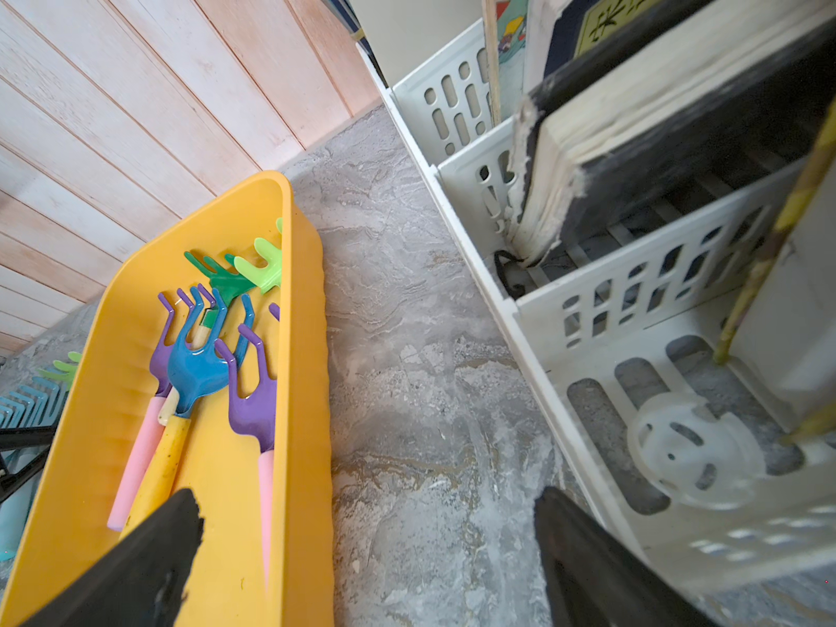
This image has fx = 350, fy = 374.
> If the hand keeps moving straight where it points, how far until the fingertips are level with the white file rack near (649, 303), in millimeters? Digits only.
79
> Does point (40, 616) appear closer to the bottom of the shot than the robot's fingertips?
yes
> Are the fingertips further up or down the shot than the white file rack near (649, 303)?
down
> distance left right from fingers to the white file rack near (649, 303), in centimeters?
12.2 to the right
